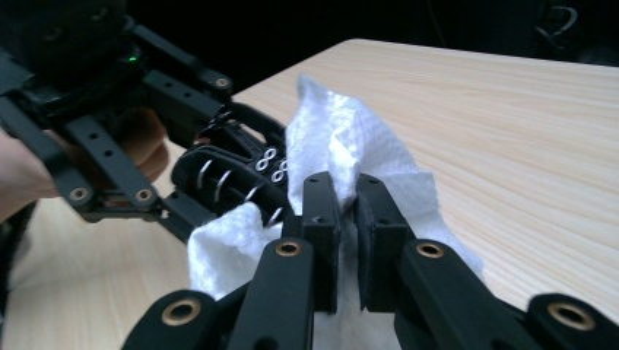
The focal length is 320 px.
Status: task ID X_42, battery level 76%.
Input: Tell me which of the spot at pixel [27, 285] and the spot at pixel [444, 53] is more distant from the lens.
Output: The spot at pixel [444, 53].
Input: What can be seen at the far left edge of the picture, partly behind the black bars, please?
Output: A person's hand
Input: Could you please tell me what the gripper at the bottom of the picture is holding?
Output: A white cloth or wipe
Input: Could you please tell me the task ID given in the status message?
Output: The task ID is X_42.
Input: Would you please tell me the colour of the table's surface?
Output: Light wood or beige
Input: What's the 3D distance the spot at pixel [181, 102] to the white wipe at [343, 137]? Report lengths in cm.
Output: Approximately 8.8 cm.
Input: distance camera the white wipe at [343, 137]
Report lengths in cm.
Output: Approximately 10.7 cm.
